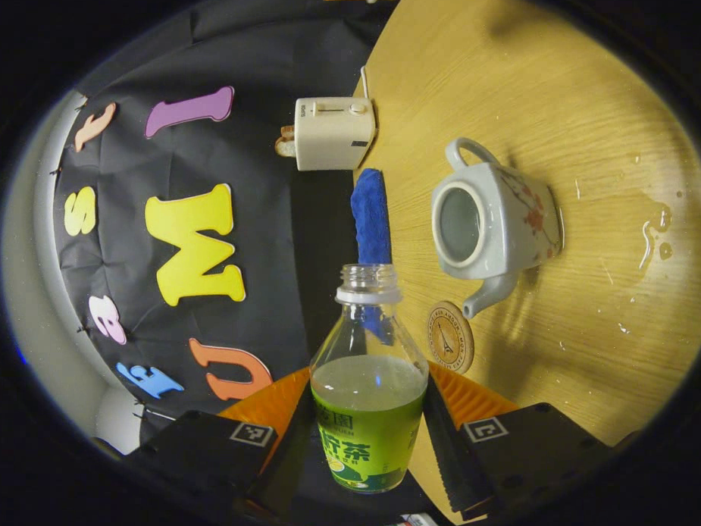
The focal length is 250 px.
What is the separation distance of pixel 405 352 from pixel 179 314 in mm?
651

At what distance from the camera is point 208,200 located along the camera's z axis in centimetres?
48.5

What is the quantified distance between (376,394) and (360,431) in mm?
23

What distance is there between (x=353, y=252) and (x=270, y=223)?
20.6 centimetres

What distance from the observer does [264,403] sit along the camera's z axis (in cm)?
8.5

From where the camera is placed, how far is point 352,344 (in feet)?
0.324

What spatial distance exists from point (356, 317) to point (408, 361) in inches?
1.28

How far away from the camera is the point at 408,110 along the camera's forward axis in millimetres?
255

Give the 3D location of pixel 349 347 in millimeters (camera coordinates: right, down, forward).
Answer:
(-1, 42, 98)

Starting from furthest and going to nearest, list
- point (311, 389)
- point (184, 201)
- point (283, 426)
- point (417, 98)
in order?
point (184, 201), point (417, 98), point (311, 389), point (283, 426)

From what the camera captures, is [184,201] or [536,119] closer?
[536,119]

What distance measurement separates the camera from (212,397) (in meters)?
0.577

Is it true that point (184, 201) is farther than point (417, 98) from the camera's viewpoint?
Yes

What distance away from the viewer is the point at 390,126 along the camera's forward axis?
31.9 centimetres

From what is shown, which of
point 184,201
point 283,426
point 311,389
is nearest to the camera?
point 283,426

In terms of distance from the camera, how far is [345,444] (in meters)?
0.082

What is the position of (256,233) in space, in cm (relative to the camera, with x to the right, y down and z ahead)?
(-21.5, -7.5, 51.4)

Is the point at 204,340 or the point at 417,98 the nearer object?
the point at 417,98

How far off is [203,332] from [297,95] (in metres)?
0.753

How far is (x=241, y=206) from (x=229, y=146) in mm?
185

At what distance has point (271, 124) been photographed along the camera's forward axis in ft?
1.588

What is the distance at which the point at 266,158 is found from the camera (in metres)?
0.493

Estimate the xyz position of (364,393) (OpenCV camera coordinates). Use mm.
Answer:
(5, 61, 86)
